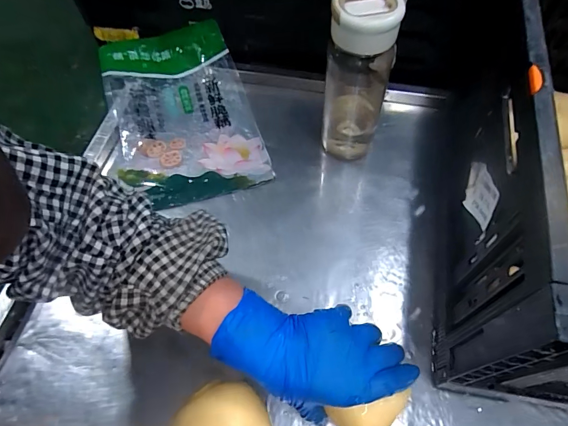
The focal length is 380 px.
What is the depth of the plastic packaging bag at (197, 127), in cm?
53.8
